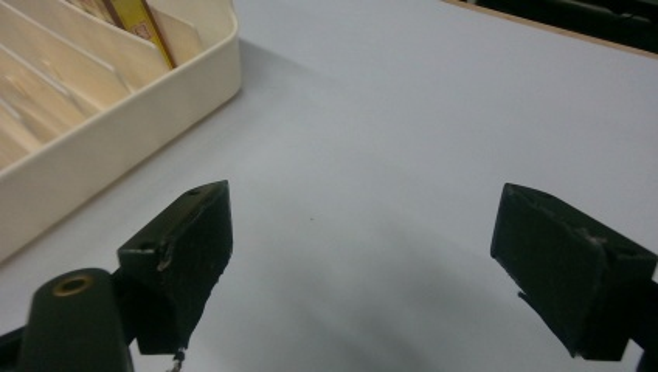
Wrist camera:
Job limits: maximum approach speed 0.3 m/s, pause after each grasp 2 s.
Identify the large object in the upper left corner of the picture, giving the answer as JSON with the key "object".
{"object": "cream-coloured container with dividers"}
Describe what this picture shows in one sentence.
Two dark gripper fingers are open above a plain white surface, with part of a cream slotted container holding a yellow item at the upper left.
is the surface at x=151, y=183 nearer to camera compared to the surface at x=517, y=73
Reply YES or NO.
YES
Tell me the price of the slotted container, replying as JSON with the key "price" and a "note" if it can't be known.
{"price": null, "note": "The photo does not show what the container cost."}
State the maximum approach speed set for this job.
0.3 m/s
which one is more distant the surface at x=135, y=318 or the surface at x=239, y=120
Checking the surface at x=135, y=318 against the surface at x=239, y=120, the farther from the camera turns out to be the surface at x=239, y=120.
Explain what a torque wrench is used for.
A torque wrench is used to tighten a bolt or nut to a specific torque.
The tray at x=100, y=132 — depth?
The scene depth at the tray at x=100, y=132 is 17 cm.
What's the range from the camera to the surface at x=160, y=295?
The image puts the surface at x=160, y=295 at a depth of 7 cm.
